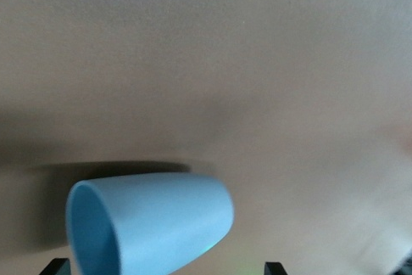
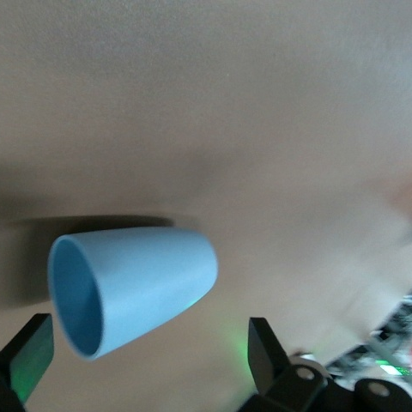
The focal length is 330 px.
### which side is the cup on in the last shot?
Left.

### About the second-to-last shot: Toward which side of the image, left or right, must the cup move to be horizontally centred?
Right.

